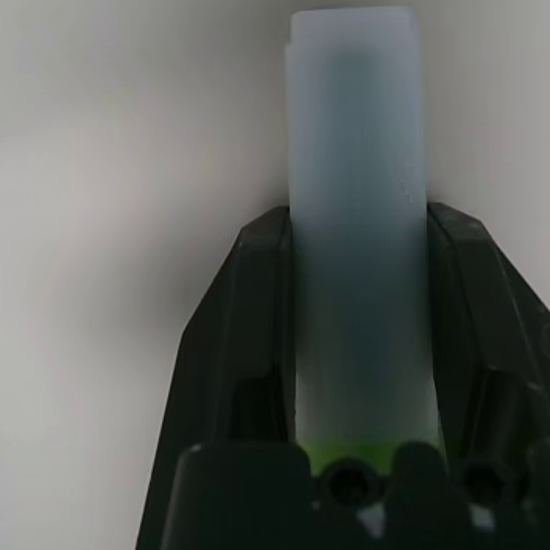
object width the pale-green stick at (356, 218): 0.9 inches
camera range to the pale-green stick at (356, 218): 4.2 inches
the pale-green stick at (356, 218) estimated length: 3.0 inches
